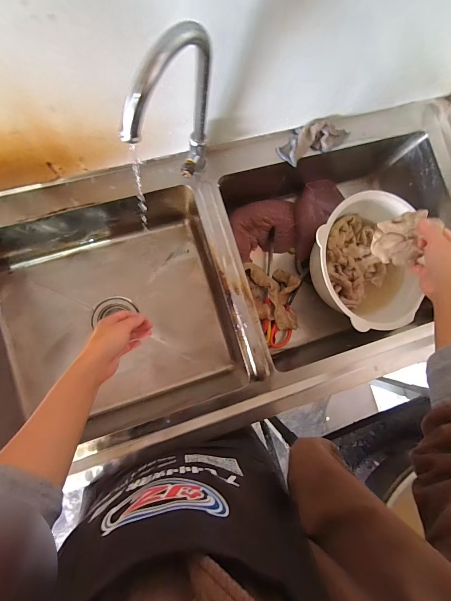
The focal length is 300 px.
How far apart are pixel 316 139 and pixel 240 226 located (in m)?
0.248

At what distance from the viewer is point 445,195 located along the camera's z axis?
2.219 ft

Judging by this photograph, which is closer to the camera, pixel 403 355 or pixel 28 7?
pixel 28 7

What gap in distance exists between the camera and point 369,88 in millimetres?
580

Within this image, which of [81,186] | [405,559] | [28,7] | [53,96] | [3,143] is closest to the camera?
[405,559]

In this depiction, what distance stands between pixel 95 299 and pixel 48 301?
0.340 ft

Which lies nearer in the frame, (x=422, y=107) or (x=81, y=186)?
(x=81, y=186)

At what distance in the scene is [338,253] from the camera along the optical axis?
2.421ft

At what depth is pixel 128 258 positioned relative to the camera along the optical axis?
2.422ft

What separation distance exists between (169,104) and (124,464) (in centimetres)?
61.4

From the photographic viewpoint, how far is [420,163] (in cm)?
71.1

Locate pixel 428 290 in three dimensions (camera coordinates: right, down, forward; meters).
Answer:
(0.273, -0.013, 0.402)

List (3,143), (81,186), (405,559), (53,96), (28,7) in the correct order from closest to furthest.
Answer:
(405,559), (28,7), (53,96), (3,143), (81,186)

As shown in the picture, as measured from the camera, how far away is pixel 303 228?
795 millimetres

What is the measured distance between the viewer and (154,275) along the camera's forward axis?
75.1 centimetres

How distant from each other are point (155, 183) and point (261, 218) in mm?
310

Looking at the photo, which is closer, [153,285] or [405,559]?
[405,559]

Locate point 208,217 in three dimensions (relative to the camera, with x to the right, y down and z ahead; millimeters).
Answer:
(-33, -162, 583)

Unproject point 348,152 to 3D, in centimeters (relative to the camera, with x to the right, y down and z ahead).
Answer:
(31.3, -37.5, 75.8)

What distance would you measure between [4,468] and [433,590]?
0.330 m

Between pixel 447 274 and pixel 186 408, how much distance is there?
459 millimetres

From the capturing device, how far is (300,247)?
2.651ft

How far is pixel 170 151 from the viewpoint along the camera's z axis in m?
0.554
